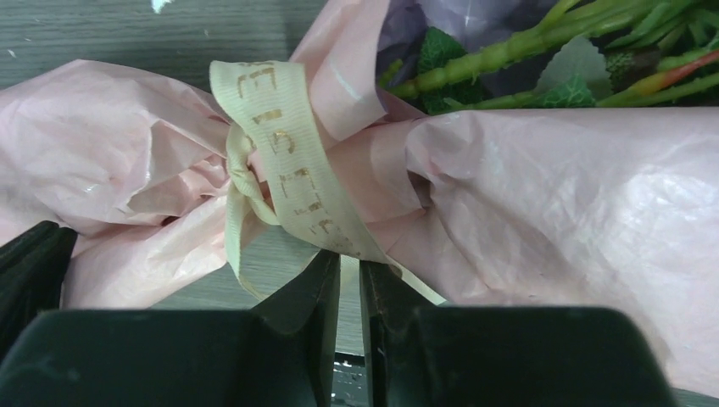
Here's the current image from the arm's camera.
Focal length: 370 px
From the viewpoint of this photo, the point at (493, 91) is 12.4 cm away.
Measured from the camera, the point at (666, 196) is 8.2 cm away.
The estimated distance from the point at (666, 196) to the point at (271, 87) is 9.7 cm.
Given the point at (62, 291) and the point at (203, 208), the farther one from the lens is the point at (62, 291).
